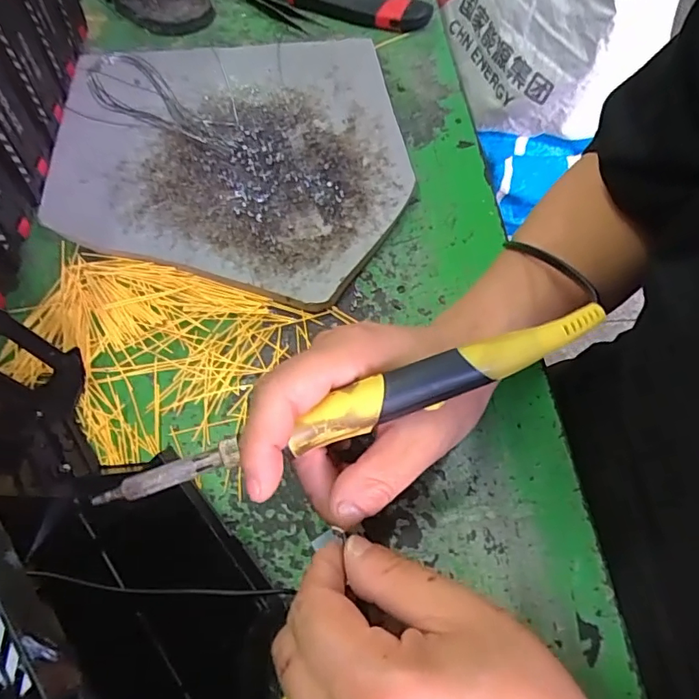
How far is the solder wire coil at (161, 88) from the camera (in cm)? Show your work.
Edges: (88, 69), (237, 127)
Actual span ≈ 12.5 cm
Span in the image = √((237 - 88)² + (127 - 69)²) = 160 px
Focal length ≈ 510 px
Distance from the camera = focal length × actual span / span in the image = 510 × 12.5 / 160 = 39.8 cm
